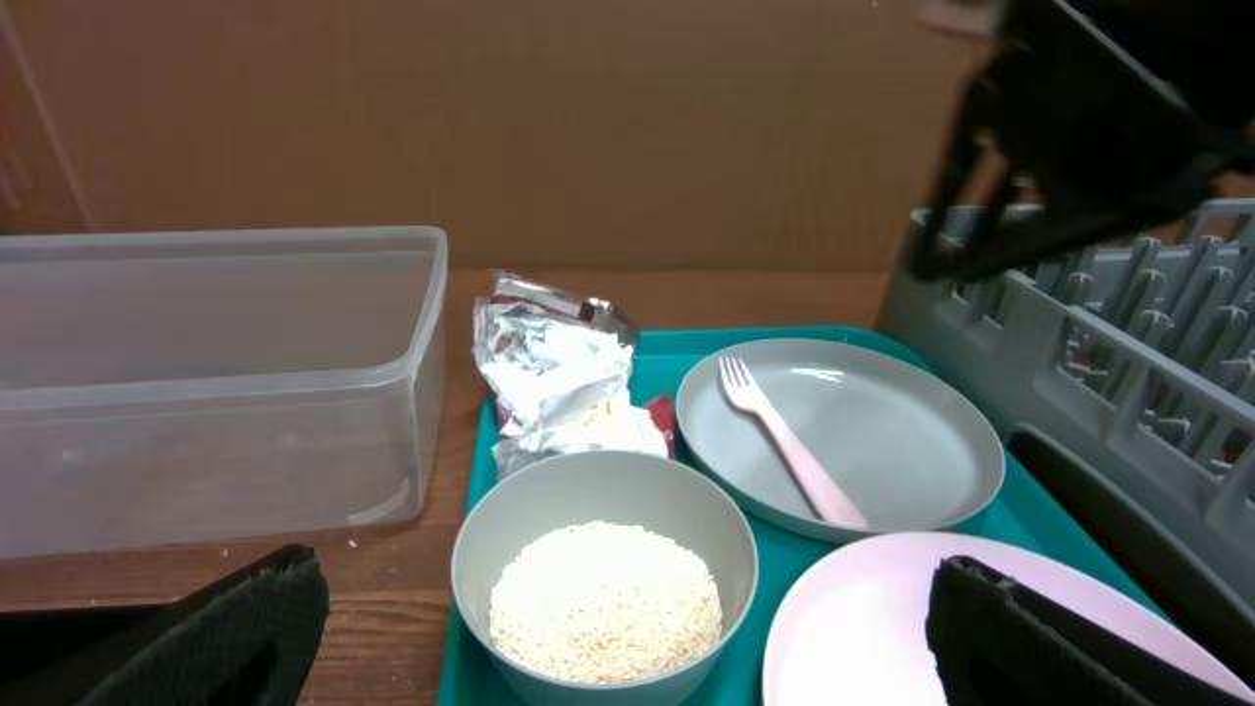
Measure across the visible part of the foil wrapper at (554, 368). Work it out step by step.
True size ≈ 8.9 cm
Edges: (484, 377), (632, 359)
Size in the image = sqrt((632 - 484)^2 + (377 - 359)^2) = 149 px
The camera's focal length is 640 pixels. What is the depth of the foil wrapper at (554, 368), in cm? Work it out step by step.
Depth = focal length * true size / size in the image = 640 * 8.9 / 149 = 38.2 cm
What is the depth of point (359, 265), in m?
0.407
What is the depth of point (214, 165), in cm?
57.2
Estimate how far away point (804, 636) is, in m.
0.259
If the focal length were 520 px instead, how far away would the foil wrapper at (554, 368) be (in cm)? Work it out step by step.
Depth = focal length * true size / size in the image = 520 * 8.9 / 149 = 31.1 cm
